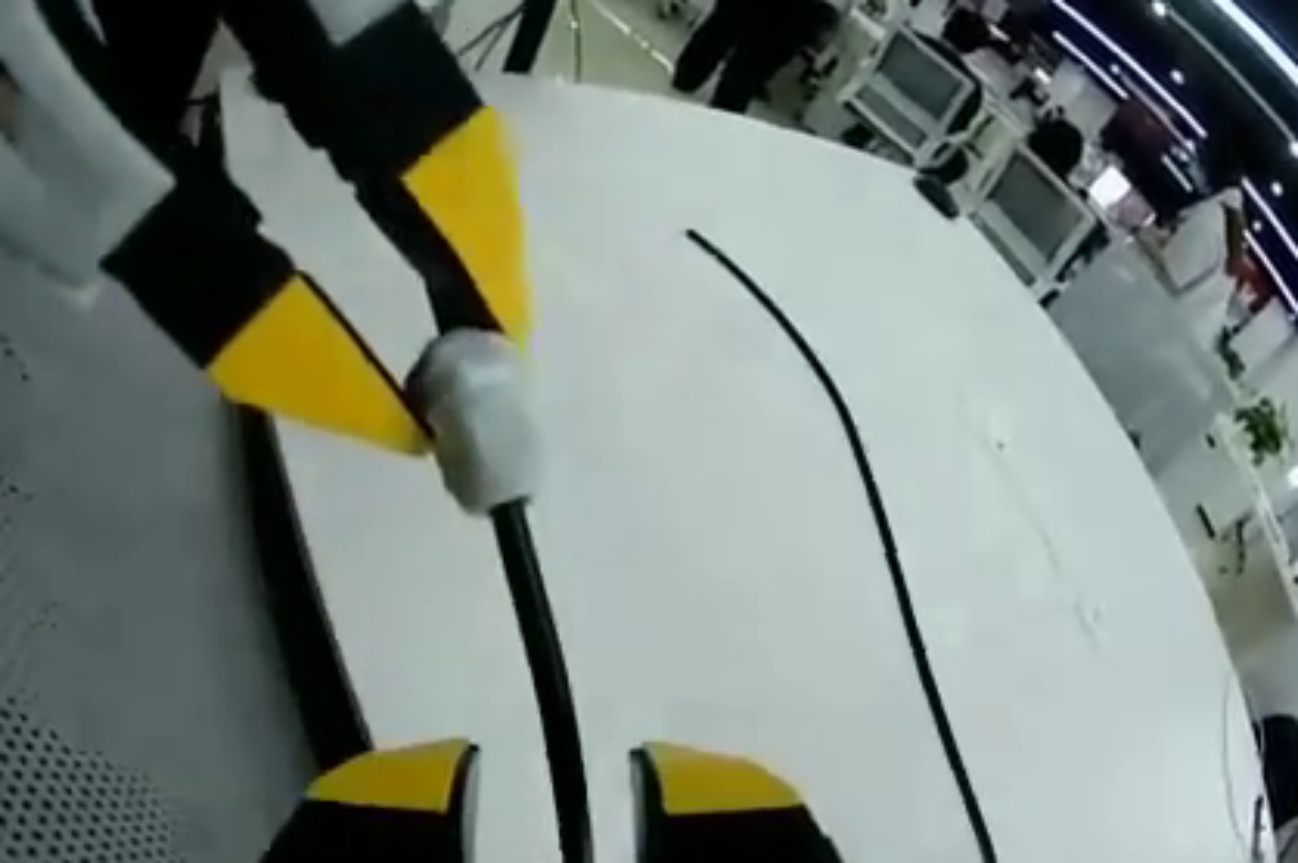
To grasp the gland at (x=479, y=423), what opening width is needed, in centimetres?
1.8 cm
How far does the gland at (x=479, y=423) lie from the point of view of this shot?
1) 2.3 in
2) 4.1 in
2
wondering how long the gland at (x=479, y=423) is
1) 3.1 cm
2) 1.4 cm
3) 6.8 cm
1
